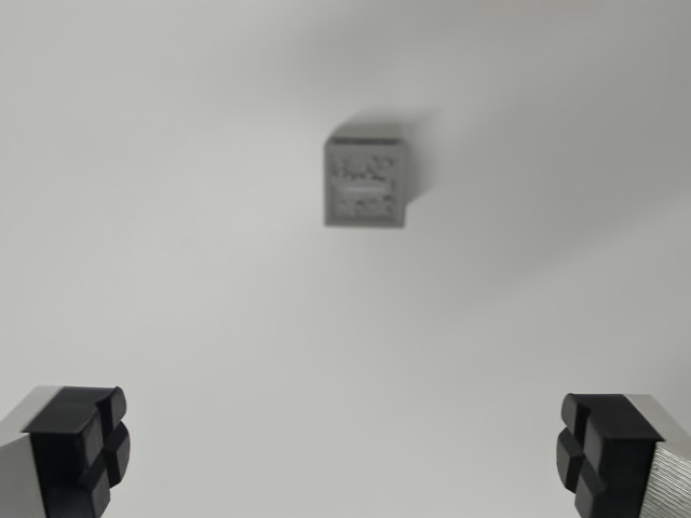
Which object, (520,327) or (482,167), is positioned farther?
(520,327)

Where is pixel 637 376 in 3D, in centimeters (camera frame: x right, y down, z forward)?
(23.3, 9.5, 45.2)

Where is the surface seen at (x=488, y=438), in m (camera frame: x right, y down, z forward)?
(0.116, 0.153, 0.472)

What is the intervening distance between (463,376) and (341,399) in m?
0.10

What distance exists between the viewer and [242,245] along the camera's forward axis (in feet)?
1.39

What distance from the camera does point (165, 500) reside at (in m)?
0.50

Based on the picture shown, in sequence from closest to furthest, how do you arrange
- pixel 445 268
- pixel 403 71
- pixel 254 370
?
pixel 403 71, pixel 445 268, pixel 254 370

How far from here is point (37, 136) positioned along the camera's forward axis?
0.40 m

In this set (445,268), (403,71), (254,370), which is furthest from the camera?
(254,370)

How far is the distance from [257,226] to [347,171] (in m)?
0.10

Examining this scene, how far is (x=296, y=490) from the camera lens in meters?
0.49

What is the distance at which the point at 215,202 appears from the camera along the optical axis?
41.5cm

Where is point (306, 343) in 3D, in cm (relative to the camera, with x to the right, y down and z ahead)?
(-3.9, 6.8, 44.8)

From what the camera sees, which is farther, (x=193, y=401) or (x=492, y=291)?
(x=193, y=401)

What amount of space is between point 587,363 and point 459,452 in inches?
5.21

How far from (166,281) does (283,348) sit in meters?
0.11

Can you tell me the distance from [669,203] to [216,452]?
0.42 m

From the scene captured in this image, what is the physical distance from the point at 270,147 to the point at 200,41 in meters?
0.09

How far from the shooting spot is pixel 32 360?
45.7 cm

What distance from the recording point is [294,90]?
39.0 cm

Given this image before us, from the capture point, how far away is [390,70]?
0.39 meters

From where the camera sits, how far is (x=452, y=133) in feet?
1.30

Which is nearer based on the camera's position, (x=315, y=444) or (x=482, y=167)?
(x=482, y=167)
